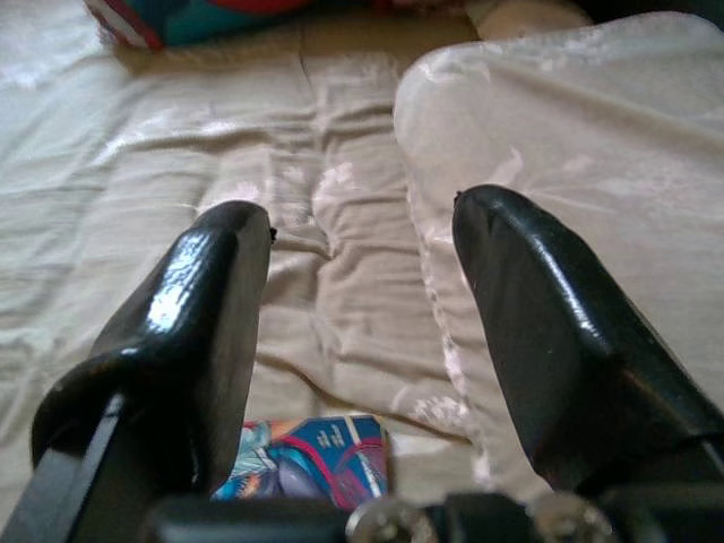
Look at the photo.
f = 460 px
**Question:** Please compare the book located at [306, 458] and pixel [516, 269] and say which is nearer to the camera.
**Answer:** Pixel [516, 269].

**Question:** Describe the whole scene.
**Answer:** Two glossy black gripper fingers extend over wrinkled beige bedding with a faint floral pattern. A flat, colorful item with a blue and red illustrated cover lies near the bottom, partly hidden by the gripper. A pale cushion or folded cover is on the right, and a teal and red item is partly visible at the top.

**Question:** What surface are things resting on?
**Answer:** They are resting on a wrinkled, beige quilted cloth that looks like a bedspread.

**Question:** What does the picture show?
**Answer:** A gripper's two shiny black fingers reach over beige quilted bedding, with a colorful illustrated item lying between them near the bottom.

